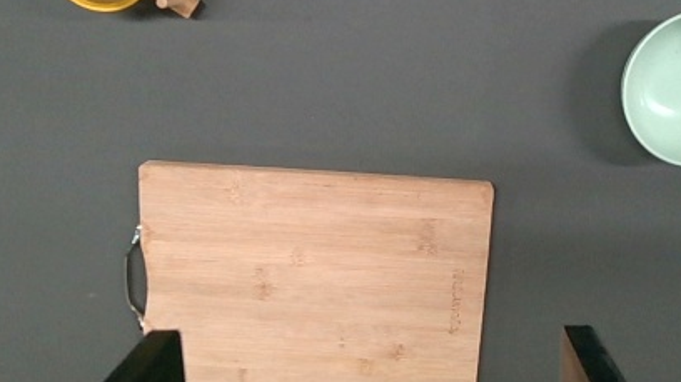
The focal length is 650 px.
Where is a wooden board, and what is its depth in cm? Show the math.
Location: (312, 286)
Edges: (147, 276), (482, 297)
Apparent span = sqrt((482 - 147)^2 + (297 - 276)^2) = 336 px
Physical span ≈ 32.4 cm
Depth = focal length * physical span / apparent span = 650 * 32.4 / 336 = 62.7 cm
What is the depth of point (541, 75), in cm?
59.4
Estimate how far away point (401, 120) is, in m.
0.602
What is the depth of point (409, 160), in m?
0.610
